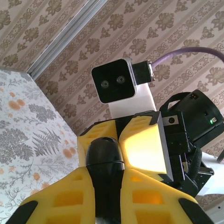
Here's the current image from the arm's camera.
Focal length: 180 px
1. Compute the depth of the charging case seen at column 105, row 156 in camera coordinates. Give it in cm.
9.0 centimetres
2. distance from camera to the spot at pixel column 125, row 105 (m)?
0.201 metres
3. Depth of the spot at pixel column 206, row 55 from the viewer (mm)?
683 millimetres
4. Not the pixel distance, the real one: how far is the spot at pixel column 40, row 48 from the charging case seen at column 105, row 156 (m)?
0.806 metres
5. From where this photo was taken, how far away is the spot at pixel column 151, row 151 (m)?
0.119 metres
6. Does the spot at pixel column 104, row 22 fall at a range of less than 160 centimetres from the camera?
Yep
